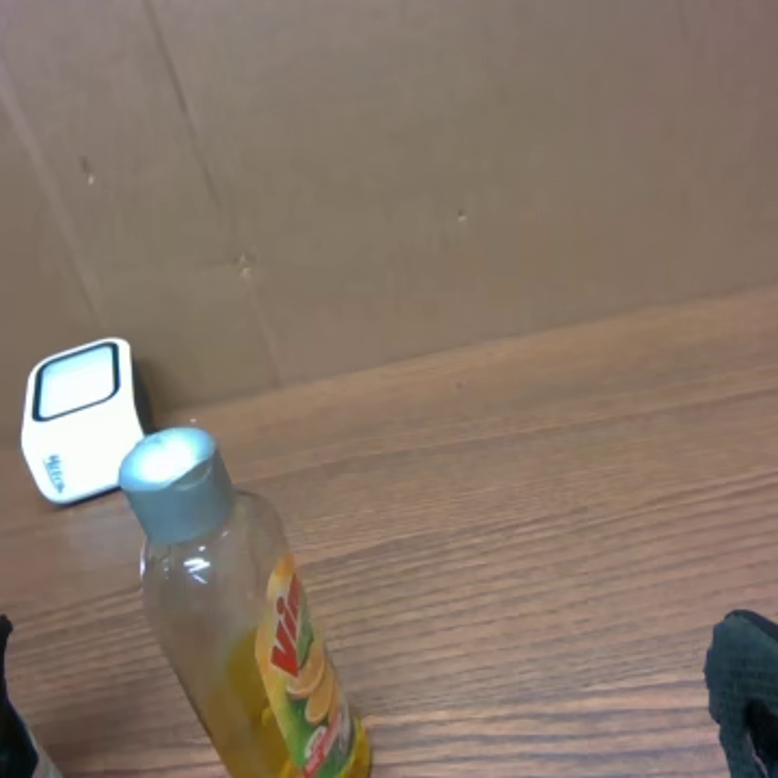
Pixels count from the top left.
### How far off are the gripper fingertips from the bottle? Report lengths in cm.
14.3

